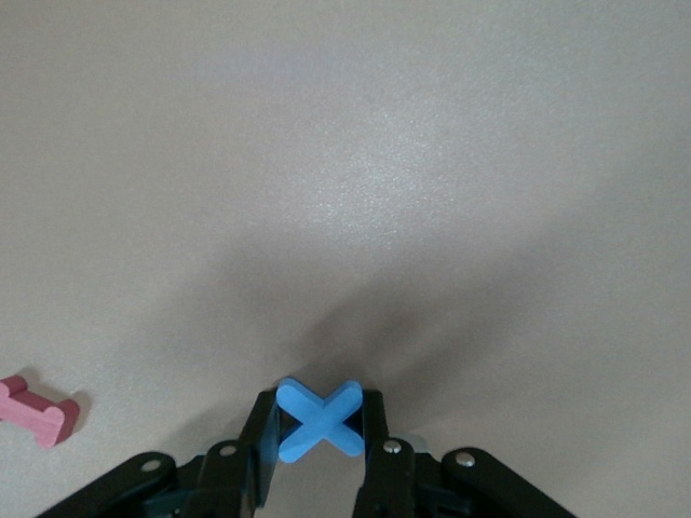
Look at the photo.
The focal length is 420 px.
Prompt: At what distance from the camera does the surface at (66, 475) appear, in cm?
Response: 16.3

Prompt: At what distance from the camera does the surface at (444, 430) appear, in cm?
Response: 15.5

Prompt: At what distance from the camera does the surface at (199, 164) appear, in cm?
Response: 15.4

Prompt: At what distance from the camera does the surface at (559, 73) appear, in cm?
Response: 14.6

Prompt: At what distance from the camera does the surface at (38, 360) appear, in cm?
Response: 16.2

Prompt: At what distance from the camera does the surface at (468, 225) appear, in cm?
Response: 15.0

